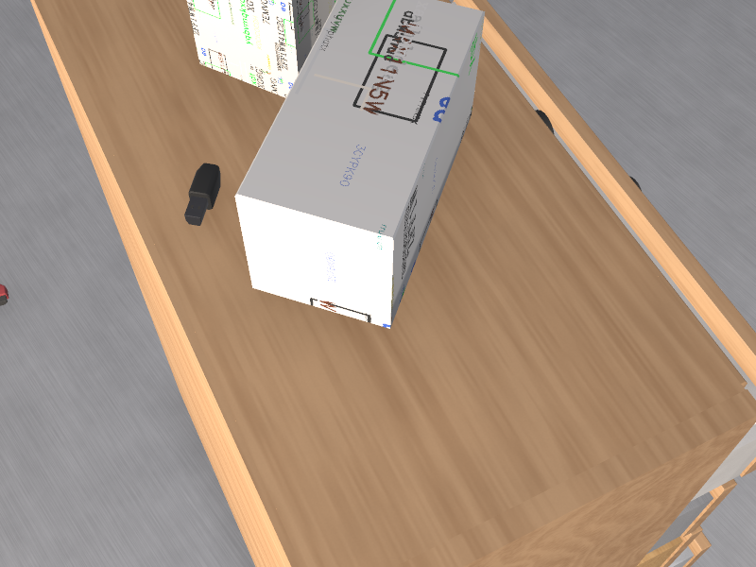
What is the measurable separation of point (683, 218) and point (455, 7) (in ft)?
2.82

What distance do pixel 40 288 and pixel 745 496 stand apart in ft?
2.77

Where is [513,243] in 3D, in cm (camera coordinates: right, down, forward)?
(6.5, -1.9, 46.7)

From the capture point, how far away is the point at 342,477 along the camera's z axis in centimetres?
40.3

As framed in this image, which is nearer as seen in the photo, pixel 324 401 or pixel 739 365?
pixel 324 401

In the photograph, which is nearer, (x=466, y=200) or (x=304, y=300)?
(x=304, y=300)

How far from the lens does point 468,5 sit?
2.487 ft

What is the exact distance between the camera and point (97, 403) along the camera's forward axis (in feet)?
3.58

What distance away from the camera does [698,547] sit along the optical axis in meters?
0.89

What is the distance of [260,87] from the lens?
517mm

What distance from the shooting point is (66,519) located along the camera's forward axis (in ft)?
3.34

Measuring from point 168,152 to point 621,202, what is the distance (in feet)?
1.05

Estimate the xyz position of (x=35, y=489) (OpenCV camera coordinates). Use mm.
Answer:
(-367, 220, 1036)

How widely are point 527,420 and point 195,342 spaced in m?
0.15

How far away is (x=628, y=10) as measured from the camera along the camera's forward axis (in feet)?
4.71

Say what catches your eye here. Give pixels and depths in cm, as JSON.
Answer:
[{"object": "plug", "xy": [202, 193], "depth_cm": 46.5}]

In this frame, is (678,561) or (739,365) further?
(678,561)

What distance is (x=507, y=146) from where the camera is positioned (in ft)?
1.64
